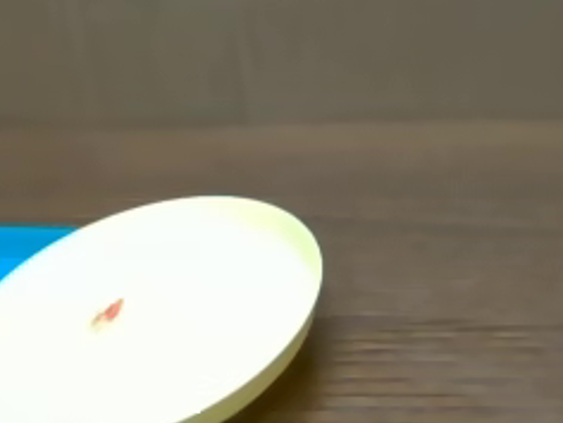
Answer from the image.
**Of the two, the surface at (337,204) and the surface at (134,75), which is closest to the camera?**
the surface at (337,204)

**Measured from the camera, is the surface at (161,94) farther than the surface at (180,283)?**
yes

**Give an estimate of the distance between the surface at (180,283) and the surface at (337,204).**
approximately 141 millimetres

**What's the depth of the surface at (495,99) in this frame?**
approximately 595 millimetres

**i need the depth for the surface at (401,56)**
approximately 594 millimetres

**Checking: how far is the surface at (368,84) from my camera right now?**
approximately 610 millimetres

